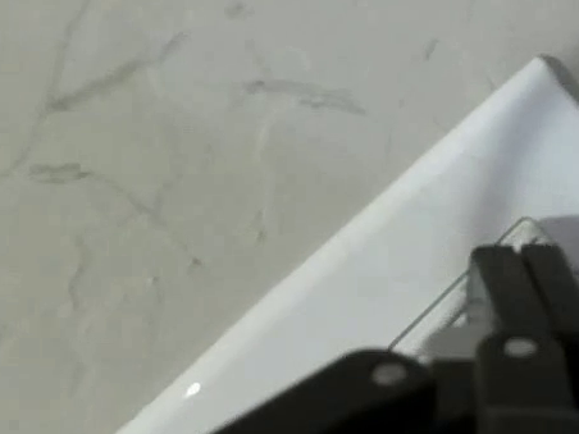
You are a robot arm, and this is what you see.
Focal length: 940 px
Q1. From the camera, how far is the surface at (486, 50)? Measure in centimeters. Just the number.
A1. 20.6

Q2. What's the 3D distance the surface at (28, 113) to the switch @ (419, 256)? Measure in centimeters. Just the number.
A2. 8.3

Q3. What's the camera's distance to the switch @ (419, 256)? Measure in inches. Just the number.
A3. 7.7

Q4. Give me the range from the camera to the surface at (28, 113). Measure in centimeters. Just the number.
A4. 18.6

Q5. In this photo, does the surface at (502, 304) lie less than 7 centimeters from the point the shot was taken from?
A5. No.

